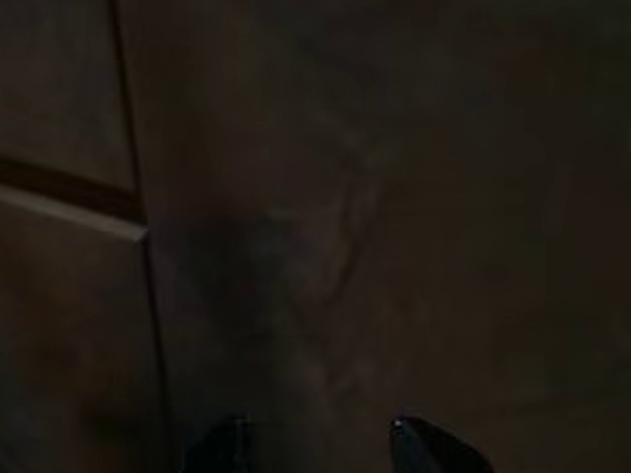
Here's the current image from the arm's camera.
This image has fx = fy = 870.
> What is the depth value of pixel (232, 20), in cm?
Roughly 21.2 cm.
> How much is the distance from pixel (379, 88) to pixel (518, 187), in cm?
Approximately 4.1 cm.
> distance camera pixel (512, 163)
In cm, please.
That's 20.8 cm.
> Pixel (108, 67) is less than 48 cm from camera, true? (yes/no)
Yes
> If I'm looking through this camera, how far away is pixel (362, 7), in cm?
About 19.7 cm.
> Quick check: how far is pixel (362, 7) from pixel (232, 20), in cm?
They're about 3.4 cm apart.
